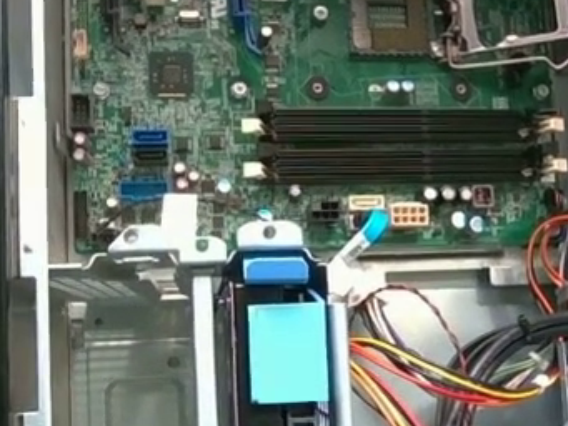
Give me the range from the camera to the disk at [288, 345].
6.7 inches
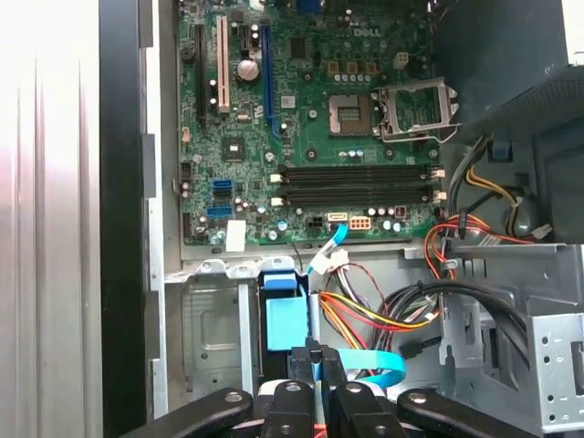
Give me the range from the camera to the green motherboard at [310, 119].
13.3 inches
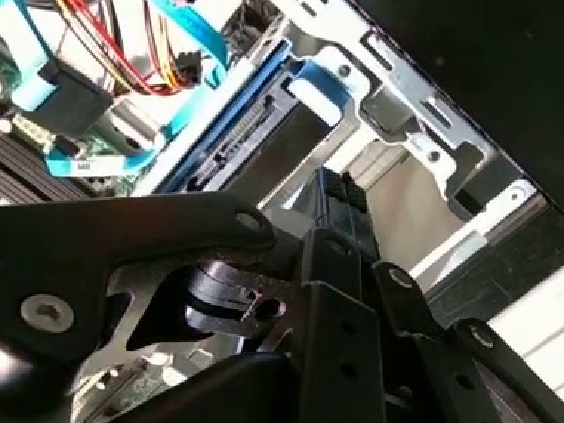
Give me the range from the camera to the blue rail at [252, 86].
6.9 inches
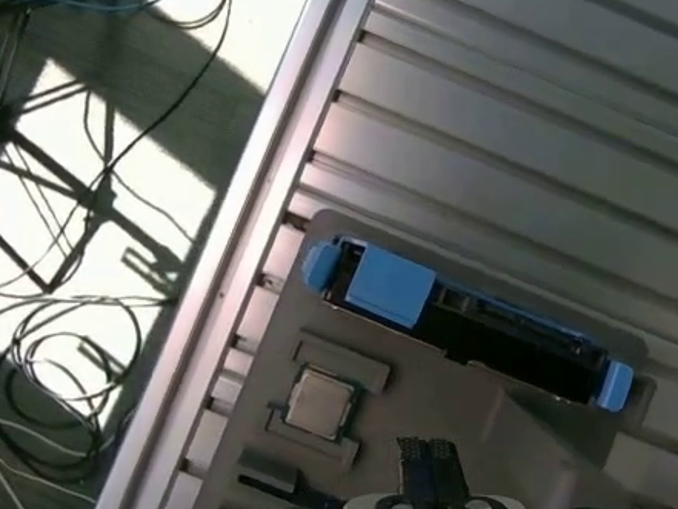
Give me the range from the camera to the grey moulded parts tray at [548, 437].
10.5 inches
